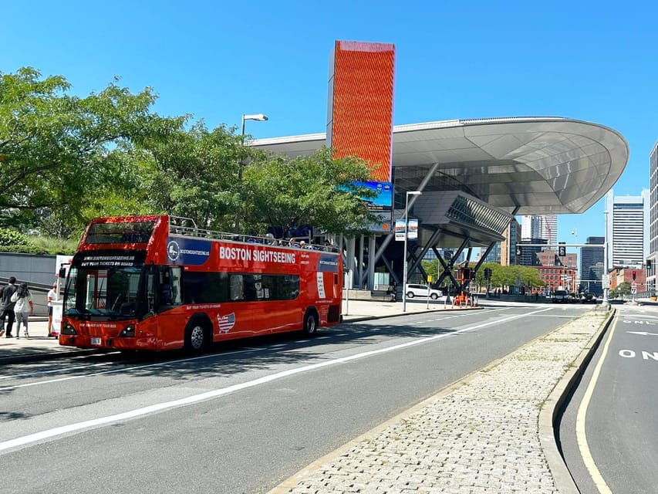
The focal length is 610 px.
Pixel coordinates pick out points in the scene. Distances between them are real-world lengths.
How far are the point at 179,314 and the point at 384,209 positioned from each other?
38.2 m

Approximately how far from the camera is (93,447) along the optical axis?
249 inches

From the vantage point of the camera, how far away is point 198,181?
852 inches

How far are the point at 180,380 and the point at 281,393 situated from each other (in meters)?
2.35

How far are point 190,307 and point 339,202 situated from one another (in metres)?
12.2

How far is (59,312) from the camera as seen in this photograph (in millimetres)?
16141

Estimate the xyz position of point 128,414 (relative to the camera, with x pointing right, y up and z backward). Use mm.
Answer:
(-2642, -2210, -7984)

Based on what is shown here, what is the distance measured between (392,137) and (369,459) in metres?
55.5

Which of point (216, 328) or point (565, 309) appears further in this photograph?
point (565, 309)

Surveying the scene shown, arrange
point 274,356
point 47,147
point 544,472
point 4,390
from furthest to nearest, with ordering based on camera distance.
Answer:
point 274,356 → point 47,147 → point 4,390 → point 544,472

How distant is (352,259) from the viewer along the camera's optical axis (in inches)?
2571

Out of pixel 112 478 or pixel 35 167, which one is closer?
pixel 112 478

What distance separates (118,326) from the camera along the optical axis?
13555mm

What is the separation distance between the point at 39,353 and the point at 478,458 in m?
11.7

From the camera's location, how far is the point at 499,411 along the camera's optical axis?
7.96 meters

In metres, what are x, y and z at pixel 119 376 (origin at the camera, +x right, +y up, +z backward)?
(-4.00, -2.47, -11.61)

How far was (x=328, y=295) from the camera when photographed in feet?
73.7

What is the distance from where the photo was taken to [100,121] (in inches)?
532

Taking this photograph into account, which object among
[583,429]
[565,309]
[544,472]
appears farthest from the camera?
[565,309]

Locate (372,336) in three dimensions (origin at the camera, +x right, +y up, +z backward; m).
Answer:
(1.58, -3.22, -21.72)

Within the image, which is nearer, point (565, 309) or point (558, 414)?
point (558, 414)

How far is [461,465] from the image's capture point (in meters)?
5.46

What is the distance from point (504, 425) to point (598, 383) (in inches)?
235
